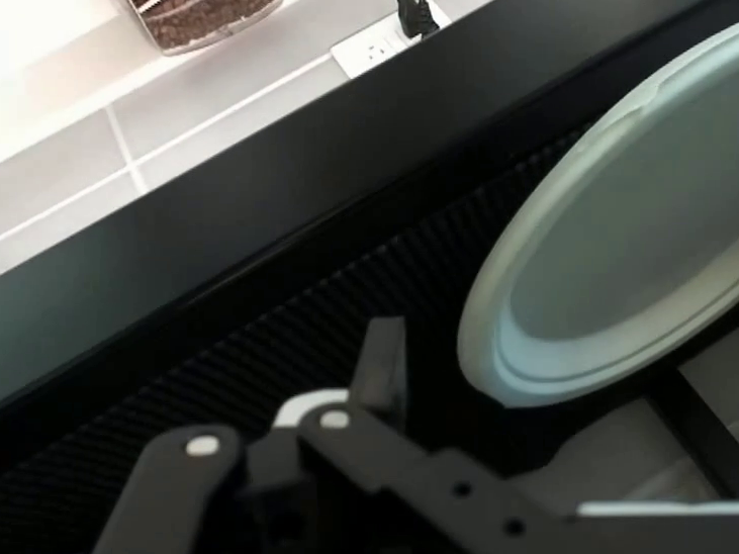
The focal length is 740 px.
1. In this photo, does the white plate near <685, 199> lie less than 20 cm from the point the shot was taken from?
no
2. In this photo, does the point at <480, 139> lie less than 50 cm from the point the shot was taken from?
yes
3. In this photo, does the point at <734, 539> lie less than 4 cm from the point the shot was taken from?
no
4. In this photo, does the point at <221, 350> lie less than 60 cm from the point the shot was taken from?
yes
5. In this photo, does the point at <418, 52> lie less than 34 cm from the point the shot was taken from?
yes
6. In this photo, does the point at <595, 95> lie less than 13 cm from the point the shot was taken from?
no
